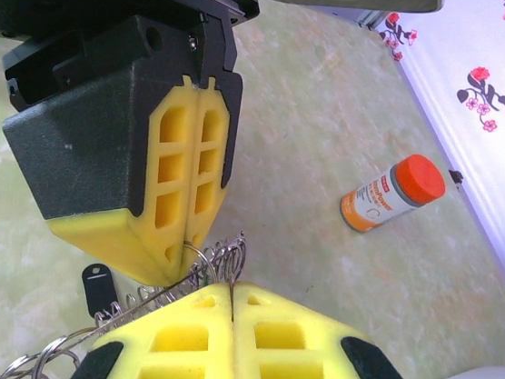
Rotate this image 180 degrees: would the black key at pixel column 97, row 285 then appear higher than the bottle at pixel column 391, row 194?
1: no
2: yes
2
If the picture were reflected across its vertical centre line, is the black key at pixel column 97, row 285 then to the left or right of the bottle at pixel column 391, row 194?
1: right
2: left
1
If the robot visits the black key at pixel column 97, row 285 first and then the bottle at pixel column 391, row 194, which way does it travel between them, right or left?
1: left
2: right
2
